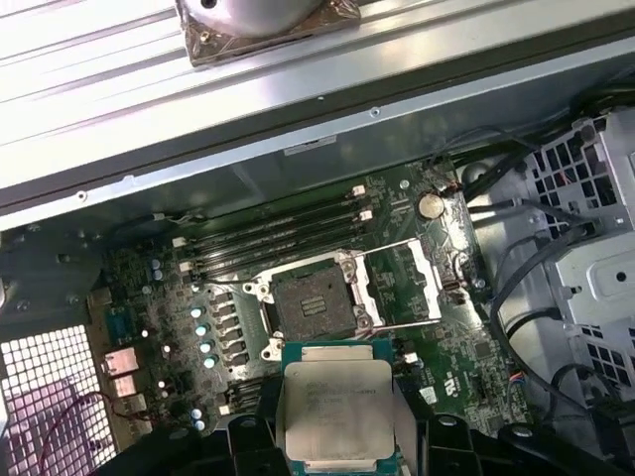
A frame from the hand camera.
Between pixel x=495, y=49 and pixel x=386, y=159, the object deeper in the scene is pixel x=386, y=159.
Between the cpu cover seen at x=401, y=289 and pixel x=302, y=106, the object deeper in the scene is the cpu cover seen at x=401, y=289.
Between pixel x=22, y=324 and pixel x=267, y=217, the object deeper in the scene is pixel x=267, y=217.
